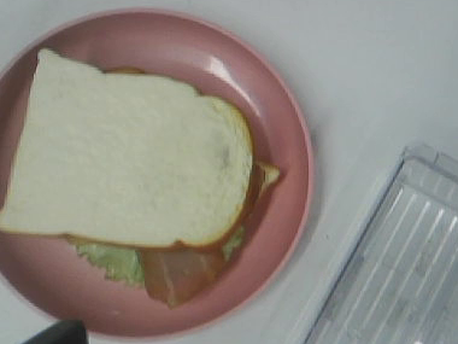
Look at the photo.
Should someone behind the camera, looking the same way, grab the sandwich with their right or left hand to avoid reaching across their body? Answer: Left
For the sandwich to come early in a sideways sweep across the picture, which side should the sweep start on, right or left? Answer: Left
